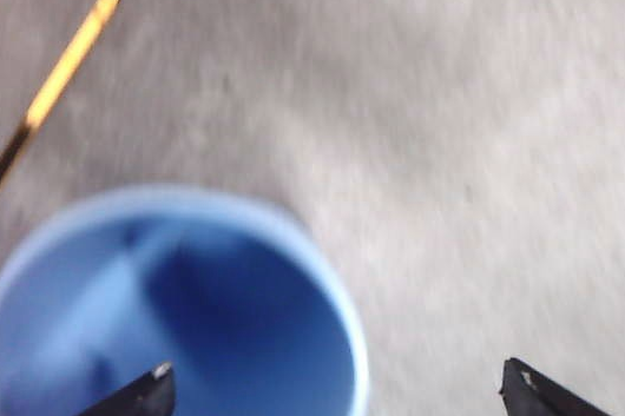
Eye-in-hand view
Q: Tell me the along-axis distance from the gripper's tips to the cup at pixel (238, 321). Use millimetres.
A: 94 mm
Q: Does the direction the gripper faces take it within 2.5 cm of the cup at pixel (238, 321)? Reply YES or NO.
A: NO
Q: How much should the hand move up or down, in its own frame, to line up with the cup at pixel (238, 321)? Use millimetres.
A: down: 36 mm
